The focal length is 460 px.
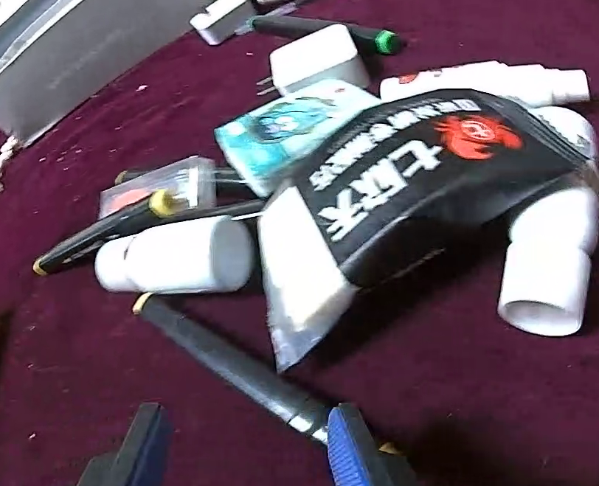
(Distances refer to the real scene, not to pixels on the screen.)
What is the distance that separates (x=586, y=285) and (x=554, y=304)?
0.017m

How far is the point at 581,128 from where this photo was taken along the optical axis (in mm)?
140

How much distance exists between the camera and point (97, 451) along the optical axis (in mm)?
189

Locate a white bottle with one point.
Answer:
(181, 259)

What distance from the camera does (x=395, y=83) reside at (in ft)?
0.643

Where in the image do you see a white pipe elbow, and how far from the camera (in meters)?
[557,254], 0.126 meters

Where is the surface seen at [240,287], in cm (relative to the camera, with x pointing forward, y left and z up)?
(19.9, 2.6, -2.0)

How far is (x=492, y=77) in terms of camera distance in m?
0.177

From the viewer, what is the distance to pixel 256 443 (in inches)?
6.31

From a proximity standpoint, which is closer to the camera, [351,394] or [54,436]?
[351,394]

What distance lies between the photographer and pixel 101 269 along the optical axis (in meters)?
0.221

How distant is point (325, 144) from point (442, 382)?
9.3 cm

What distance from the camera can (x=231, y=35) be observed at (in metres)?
0.365

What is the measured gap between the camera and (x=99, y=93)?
43.3cm

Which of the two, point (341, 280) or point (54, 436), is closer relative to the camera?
point (341, 280)

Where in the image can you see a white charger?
[317, 63]

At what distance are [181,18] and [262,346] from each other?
35.2 cm

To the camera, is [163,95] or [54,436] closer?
[54,436]

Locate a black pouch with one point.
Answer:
[424, 173]

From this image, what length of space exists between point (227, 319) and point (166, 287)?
0.106 ft

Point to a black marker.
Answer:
(240,372)

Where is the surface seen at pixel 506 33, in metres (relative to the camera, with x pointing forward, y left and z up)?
(0.226, -0.122, 0.125)
